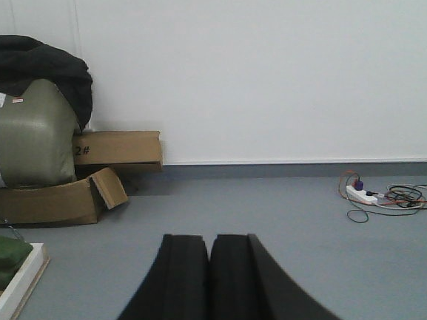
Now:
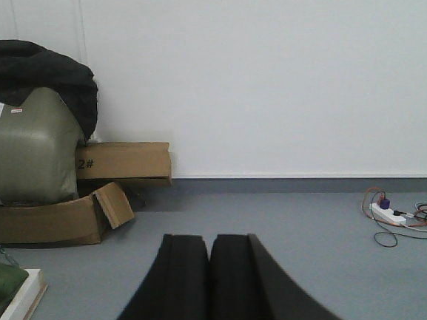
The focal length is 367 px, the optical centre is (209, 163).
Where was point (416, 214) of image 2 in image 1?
[387, 194]
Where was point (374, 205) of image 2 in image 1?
[349, 187]
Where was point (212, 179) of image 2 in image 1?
[200, 165]
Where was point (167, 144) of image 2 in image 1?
[158, 132]
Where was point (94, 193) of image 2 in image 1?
[91, 177]
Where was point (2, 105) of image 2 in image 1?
[4, 95]
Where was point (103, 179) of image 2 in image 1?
[98, 165]
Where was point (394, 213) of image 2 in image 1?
[367, 194]
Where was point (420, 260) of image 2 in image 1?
[388, 233]
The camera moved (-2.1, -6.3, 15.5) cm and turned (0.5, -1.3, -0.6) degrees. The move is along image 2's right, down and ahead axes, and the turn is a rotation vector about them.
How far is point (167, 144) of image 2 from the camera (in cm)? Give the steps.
Same point in image 1: (158, 132)
Lens distortion: small
Without the rotation = (158, 132) rotated by (-0.5, 1.3, 0.6) degrees = (167, 135)
Shift in y = 135 - 144 = -9 px, too small to triangulate
Depth: about 204.8 cm
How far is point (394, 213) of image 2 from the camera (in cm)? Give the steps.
Same point in image 1: (367, 194)
Lens distortion: small
Without the rotation = (367, 194) rotated by (-0.5, 1.3, 0.6) degrees = (377, 199)
Shift in x = 377 - 394 = -17 px
Pixels from centre = 377 - 209 = 168 px
Depth = (focal length * move right - pixels from centre * move ahead) / shift = (367 * (-2.1) - 168 * 15.5) / (-17) = (-770.7 - 2604) / (-17) = -3374.7 / (-17) = 198.5 cm
